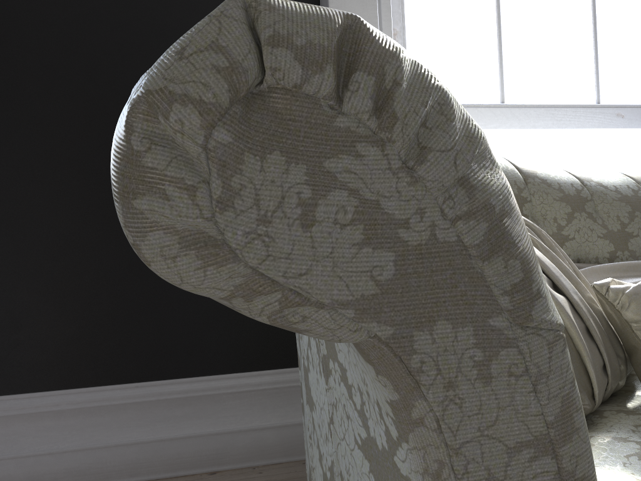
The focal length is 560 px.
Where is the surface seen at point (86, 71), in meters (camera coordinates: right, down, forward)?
(-0.80, -0.62, 1.89)

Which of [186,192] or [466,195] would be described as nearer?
[186,192]

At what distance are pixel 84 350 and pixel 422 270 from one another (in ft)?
5.82

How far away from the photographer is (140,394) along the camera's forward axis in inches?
75.0

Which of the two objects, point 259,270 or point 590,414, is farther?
point 590,414

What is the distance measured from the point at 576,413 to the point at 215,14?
37 centimetres

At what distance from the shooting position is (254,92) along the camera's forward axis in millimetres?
356

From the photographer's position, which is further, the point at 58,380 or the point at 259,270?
the point at 58,380

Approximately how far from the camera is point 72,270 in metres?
1.88

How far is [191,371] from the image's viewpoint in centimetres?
196

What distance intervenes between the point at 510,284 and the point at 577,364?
65cm

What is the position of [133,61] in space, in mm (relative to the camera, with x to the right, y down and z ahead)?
(-647, -658, 1923)

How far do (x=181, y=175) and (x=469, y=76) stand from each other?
2028mm

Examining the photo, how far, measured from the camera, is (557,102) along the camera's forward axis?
2230mm

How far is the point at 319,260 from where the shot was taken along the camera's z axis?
363 millimetres

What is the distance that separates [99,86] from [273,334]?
105cm

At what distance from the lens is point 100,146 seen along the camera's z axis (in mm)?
1901

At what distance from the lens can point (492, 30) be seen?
217 cm

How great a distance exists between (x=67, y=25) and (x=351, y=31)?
6.05 feet

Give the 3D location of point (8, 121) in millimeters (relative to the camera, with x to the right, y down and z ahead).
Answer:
(-1034, -430, 1840)

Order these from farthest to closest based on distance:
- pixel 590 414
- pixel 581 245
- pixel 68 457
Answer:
pixel 68 457 → pixel 581 245 → pixel 590 414

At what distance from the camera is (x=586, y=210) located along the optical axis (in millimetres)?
1503

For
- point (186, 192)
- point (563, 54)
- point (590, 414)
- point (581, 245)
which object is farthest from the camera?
point (563, 54)
